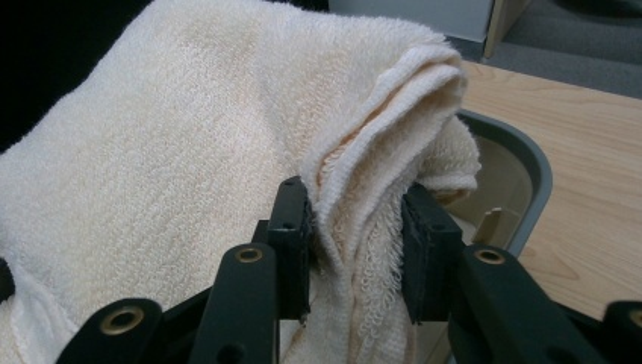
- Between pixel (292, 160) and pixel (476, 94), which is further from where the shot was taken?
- pixel (476, 94)
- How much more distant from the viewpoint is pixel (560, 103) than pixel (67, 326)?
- about 181 mm
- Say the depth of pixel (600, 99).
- about 283 mm
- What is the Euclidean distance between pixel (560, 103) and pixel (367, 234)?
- about 297 mm
